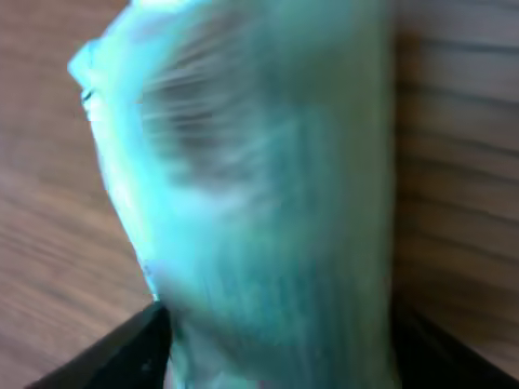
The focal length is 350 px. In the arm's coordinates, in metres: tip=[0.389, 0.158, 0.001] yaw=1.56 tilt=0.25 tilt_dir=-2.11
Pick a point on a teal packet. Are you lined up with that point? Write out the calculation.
Teal packet: pixel (236, 96)
Where the gripper would land: (277, 321)
Error right in the picture ≈ -0.009 m
Error up in the picture ≈ 0.059 m
Picture right, in the arm's axes = (cos(yaw), sin(yaw)) = (cos(1.56), sin(1.56)) = (0.011, 1.000)
Picture up, in the arm's axes = (-sin(yaw), cos(yaw)) = (-1.000, 0.011)
Move = error right × picture right + error up × picture up = -0.009 × (0.011, 1.000) + 0.059 × (-1.000, 0.011) = (-0.059, -0.008) m
Goal = tip + move = (0.389, 0.158) + (-0.059, -0.008) = (0.330, 0.150) m
Length of the move = √((-0.059)² + (-0.008)²) = 0.060 m
Lined up (within 0.02 m)? 0.060 ≥ 0.02, so no
